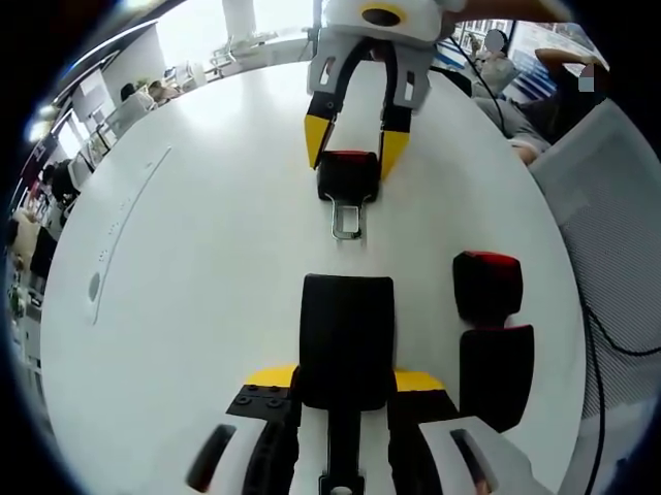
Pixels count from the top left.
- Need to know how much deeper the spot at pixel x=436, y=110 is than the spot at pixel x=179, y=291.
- 11.1 cm
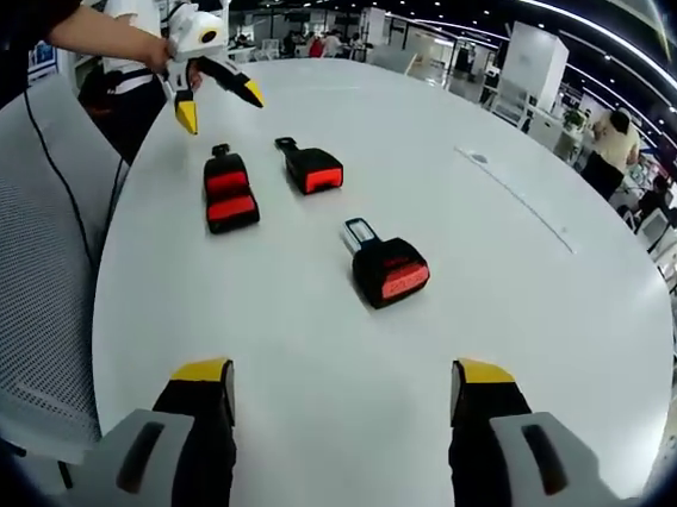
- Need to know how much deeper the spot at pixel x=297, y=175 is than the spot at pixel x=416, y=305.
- 7.6 cm
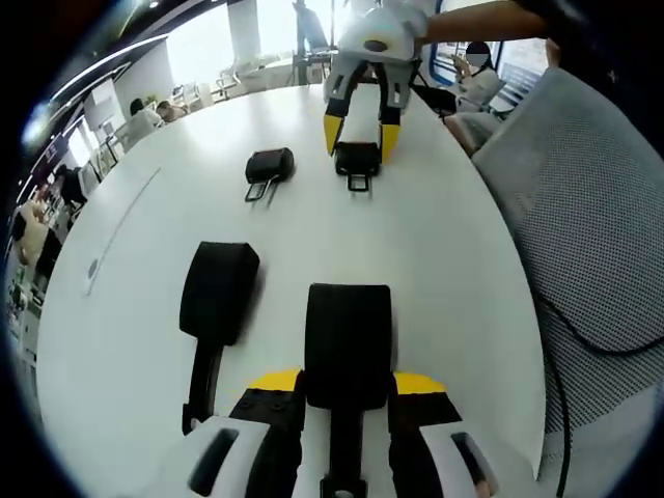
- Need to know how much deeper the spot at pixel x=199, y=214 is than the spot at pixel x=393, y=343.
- 6.9 cm
